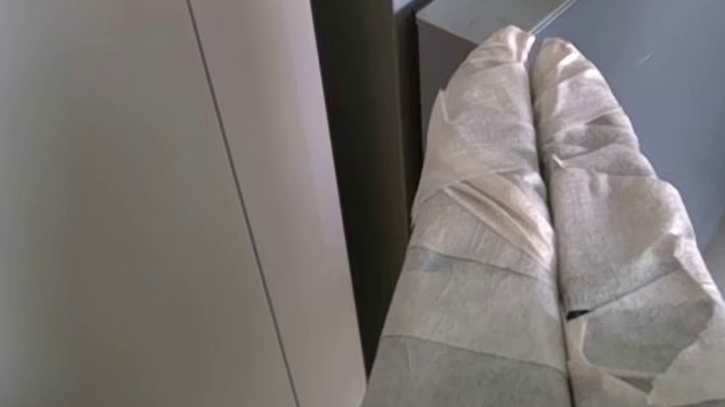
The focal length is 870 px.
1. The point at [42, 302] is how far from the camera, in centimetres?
Approximately 39.6 centimetres.
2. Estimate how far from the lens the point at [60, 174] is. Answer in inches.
Around 14.4 inches.
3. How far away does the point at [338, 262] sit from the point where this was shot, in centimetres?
The point at [338, 262] sits about 58.7 centimetres away.
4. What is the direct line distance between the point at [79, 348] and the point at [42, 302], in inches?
Around 1.7 inches.
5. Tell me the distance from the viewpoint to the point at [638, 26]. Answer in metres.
0.546 metres or so.
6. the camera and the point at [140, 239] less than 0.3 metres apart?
No
